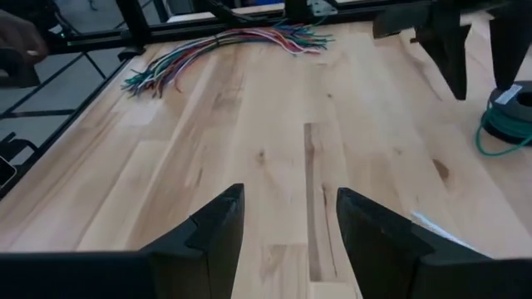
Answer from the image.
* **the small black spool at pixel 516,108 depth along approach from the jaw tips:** 17.0 centimeters.
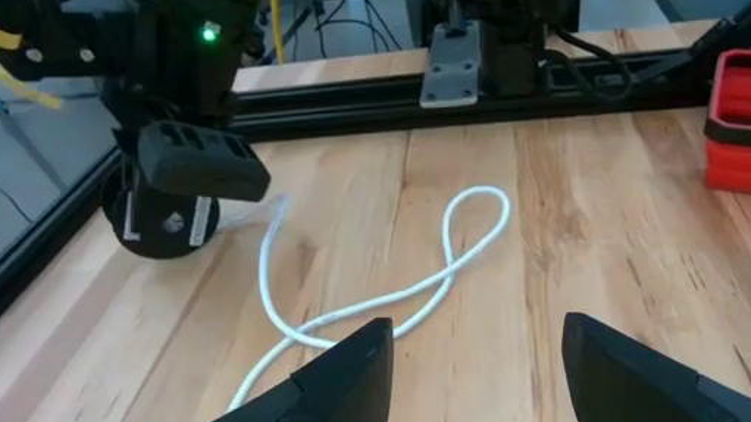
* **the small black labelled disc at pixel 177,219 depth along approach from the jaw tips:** 21.4 centimeters.
